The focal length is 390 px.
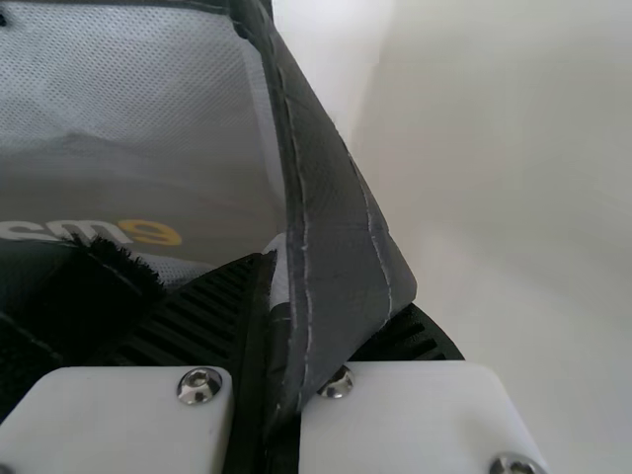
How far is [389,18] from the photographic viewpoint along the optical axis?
358mm

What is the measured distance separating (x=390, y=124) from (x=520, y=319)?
22.7 cm

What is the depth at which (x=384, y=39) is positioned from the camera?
1.237ft

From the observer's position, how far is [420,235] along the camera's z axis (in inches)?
14.51

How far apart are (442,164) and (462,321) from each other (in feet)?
0.428

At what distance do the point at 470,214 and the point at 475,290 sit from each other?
0.059m

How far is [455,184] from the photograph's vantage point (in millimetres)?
306

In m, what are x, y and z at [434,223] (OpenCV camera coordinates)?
(0.104, -0.011, 0.340)

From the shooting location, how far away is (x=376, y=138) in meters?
0.433

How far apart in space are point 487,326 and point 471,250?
5.8 cm

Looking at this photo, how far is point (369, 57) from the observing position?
401 mm

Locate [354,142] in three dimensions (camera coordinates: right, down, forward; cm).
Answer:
(4.8, -12.2, 50.4)

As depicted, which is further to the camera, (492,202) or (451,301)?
(451,301)

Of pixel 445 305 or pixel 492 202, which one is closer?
pixel 492 202

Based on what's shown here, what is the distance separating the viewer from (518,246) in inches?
10.03

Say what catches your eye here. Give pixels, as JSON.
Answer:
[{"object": "bag", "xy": [341, 238]}]

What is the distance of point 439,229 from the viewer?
334 mm
